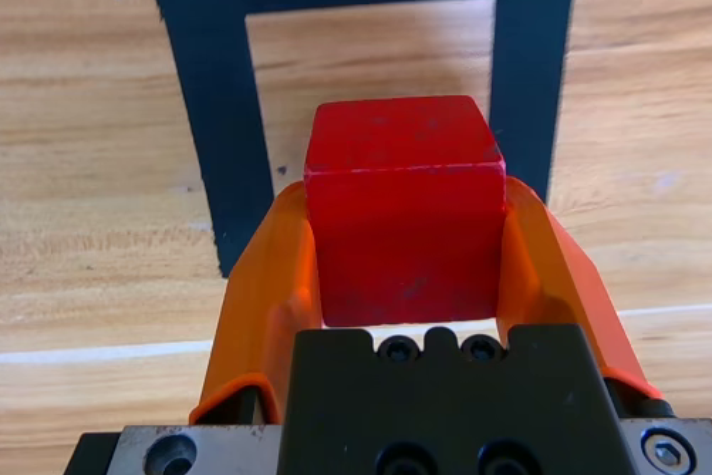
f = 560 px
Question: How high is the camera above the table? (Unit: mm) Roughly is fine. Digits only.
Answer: 141

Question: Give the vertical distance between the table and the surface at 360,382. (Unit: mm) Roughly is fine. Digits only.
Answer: 91

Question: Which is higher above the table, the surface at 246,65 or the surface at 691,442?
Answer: surface at 691,442

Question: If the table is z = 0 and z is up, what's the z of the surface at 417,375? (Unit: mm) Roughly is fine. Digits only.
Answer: 91

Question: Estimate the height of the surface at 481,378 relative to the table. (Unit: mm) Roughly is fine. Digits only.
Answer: 92

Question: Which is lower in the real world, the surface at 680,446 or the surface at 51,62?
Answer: surface at 51,62

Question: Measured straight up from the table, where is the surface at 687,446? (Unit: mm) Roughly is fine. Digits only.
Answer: 97

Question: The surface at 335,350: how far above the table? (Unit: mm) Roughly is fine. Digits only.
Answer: 86

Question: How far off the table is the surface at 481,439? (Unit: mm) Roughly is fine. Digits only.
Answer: 100

